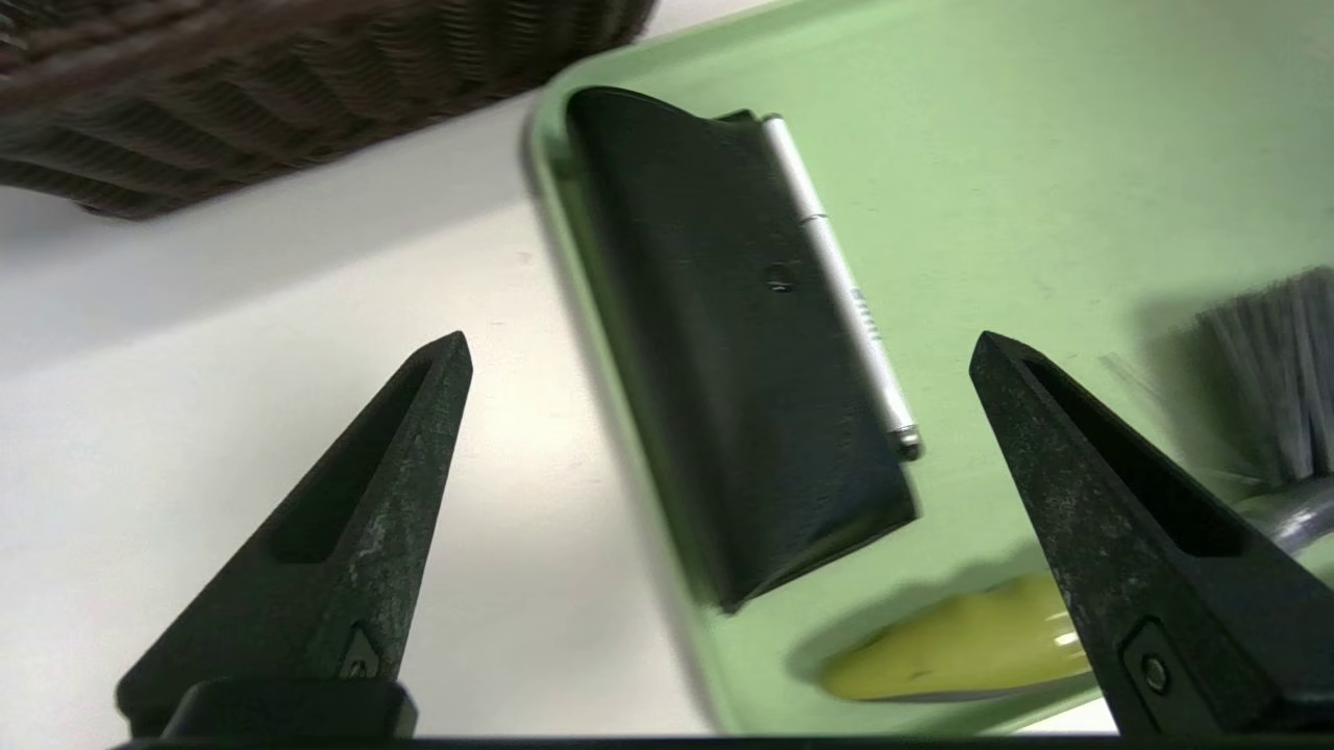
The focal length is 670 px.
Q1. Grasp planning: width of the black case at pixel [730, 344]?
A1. About 7.7 cm, judging by the image.

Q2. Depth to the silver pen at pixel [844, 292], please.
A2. Estimated at 23.0 cm.

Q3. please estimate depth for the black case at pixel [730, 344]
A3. Depth: 20.1 cm.

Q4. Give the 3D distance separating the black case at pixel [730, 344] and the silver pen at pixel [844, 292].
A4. About 5.5 cm, straight-line.

